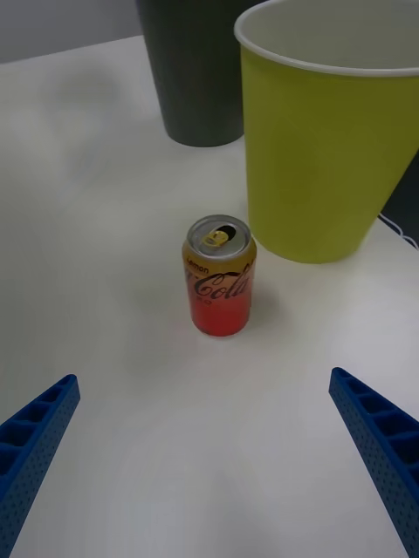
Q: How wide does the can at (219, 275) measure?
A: 6.0cm
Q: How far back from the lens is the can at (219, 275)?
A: 28.3cm
